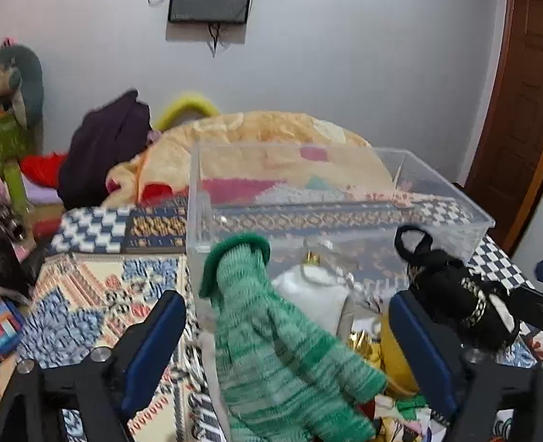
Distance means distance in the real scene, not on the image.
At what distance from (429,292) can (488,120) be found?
95.22 inches

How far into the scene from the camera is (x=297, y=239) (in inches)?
6.50

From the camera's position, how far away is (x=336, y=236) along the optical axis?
0.574 feet

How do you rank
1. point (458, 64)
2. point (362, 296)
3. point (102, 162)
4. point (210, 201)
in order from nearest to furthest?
point (362, 296) → point (210, 201) → point (102, 162) → point (458, 64)

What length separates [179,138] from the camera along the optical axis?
805 millimetres

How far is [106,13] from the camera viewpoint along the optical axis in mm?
1060

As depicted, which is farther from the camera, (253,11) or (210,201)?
(253,11)

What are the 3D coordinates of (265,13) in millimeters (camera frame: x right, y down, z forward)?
(-48, -1076, 1261)

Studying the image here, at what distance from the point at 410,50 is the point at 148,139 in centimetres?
163.9

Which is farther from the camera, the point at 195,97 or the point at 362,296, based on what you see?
the point at 195,97

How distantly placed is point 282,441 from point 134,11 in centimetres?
168.2

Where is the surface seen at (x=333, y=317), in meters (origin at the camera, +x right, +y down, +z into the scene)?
(0.029, 0.046, 0.134)

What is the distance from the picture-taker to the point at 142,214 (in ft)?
0.977

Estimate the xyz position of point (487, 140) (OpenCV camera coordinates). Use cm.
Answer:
(168.6, -62.9, 180.3)

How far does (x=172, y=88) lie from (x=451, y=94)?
1.873 metres

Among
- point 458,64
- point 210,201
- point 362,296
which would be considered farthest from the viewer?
point 458,64

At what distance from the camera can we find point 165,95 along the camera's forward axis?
1.399m

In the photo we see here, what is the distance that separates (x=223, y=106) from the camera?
150.9cm

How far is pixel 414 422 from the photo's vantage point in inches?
4.99

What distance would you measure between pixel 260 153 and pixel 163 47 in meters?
1.374

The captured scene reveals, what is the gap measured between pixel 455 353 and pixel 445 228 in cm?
15.3

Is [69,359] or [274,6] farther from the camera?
[274,6]

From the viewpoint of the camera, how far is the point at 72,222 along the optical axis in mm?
271
